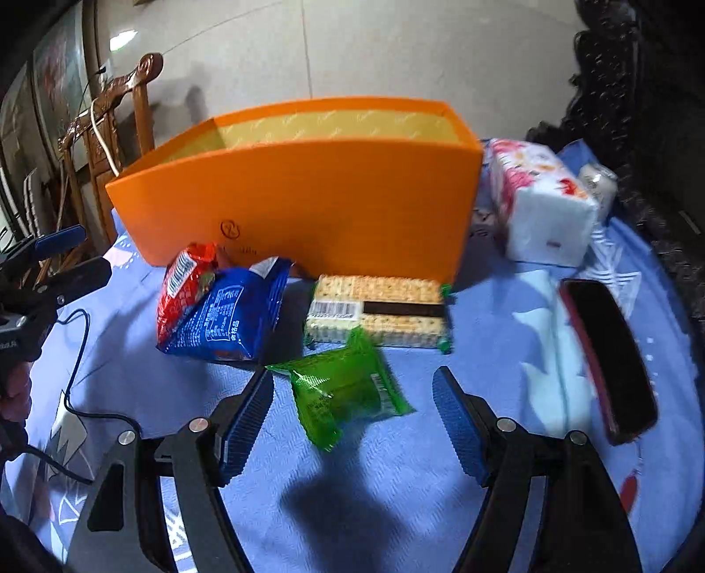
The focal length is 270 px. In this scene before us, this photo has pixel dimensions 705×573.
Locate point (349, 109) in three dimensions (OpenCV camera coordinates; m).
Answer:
(-0.005, -0.242, 0.283)

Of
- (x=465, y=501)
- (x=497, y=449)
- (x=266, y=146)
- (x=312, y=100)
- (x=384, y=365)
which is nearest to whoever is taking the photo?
(x=497, y=449)

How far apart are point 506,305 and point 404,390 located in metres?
0.11

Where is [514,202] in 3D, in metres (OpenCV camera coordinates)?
(0.136, -0.083, 0.191)

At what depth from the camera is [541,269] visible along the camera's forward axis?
20.5 cm

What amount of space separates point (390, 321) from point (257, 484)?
13.0 cm

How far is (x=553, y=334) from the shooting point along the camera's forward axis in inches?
6.63

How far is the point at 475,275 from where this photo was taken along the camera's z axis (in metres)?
0.21

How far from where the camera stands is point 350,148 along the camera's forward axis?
0.430 ft

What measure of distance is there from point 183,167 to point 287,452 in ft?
0.66

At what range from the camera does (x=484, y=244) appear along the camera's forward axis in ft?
0.79

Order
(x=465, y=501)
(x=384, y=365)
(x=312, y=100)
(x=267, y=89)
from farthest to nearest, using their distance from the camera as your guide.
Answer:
(x=267, y=89)
(x=312, y=100)
(x=384, y=365)
(x=465, y=501)

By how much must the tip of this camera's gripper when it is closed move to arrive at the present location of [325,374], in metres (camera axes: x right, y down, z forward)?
(-0.015, 0.000, 0.003)

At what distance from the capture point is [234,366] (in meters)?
0.17

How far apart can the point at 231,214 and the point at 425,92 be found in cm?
39.7

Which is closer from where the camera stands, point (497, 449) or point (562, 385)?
point (497, 449)

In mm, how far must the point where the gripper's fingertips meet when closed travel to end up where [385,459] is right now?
54

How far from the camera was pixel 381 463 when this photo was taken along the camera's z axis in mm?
130

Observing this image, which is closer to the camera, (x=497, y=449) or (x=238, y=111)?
(x=497, y=449)

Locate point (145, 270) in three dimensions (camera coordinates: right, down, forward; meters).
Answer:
(-0.250, -0.036, 0.255)

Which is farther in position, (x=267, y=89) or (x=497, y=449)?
(x=267, y=89)

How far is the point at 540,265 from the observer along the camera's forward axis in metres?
0.22

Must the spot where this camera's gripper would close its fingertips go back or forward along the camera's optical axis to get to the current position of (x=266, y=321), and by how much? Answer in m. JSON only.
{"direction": "forward", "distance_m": 0.029}

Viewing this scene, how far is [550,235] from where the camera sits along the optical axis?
7.61 inches

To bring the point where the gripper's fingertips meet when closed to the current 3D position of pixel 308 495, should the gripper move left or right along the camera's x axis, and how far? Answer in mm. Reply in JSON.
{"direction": "left", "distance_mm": 26}

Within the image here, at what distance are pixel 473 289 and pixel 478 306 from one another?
0.02m

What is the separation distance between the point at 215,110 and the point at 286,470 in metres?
0.66
